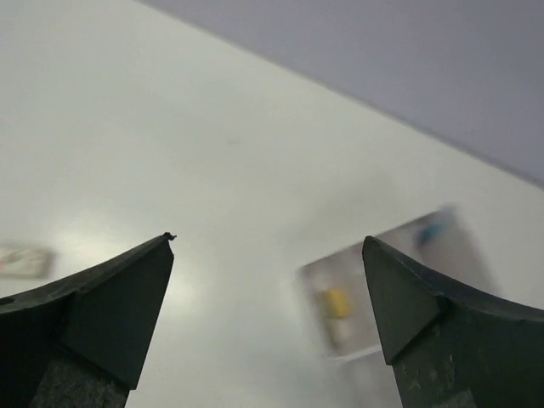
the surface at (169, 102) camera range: 17.7 in.
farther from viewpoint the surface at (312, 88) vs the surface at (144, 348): The surface at (312, 88).
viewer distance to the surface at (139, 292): 4.6 in.
